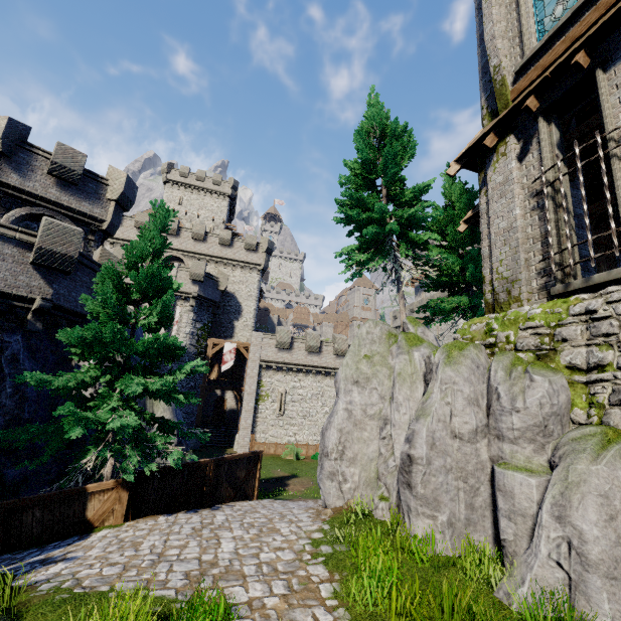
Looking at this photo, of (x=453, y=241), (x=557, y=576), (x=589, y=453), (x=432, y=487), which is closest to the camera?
(x=557, y=576)

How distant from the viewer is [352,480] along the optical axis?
29.1ft

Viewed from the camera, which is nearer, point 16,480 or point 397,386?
point 397,386

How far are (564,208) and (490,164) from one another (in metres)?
3.40

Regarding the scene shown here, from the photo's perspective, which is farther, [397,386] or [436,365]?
[397,386]

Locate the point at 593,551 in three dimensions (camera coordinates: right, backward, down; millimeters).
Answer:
(3707, -4193, 3154)

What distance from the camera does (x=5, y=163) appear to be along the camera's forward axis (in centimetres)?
1572

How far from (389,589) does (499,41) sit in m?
14.4

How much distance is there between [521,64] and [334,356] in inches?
1037

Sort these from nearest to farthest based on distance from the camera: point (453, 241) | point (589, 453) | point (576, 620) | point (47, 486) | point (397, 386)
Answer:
1. point (576, 620)
2. point (589, 453)
3. point (397, 386)
4. point (47, 486)
5. point (453, 241)

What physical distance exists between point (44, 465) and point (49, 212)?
499 inches

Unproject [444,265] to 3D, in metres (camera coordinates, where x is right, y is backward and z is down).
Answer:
(7.00, -16.81, -2.35)

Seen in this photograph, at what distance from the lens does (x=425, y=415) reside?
264 inches

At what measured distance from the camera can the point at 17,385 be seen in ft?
38.4

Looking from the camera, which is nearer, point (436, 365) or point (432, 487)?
point (432, 487)

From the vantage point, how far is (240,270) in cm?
3858

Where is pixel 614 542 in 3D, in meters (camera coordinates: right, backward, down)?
(3.99, -4.20, 3.05)

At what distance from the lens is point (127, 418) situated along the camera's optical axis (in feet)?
28.5

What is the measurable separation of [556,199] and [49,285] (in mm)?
17526

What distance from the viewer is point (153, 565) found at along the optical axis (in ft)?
17.2

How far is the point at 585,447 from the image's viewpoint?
16.5 ft

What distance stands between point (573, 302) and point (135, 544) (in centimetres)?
1043

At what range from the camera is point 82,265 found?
14.7 meters
